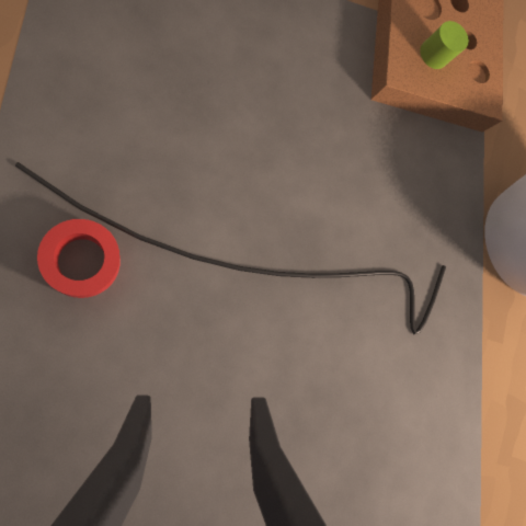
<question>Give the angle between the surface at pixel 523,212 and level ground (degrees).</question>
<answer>83</answer>
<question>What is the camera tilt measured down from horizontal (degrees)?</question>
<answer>69</answer>
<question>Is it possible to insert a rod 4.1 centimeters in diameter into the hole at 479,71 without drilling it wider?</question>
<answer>No.</answer>
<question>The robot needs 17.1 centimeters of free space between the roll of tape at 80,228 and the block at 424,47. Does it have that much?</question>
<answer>Yes.</answer>
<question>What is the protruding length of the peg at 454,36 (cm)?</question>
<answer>2.4</answer>
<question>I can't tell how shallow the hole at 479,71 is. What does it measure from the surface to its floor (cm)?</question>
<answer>0.5</answer>
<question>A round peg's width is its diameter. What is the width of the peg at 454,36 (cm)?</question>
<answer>2.8</answer>
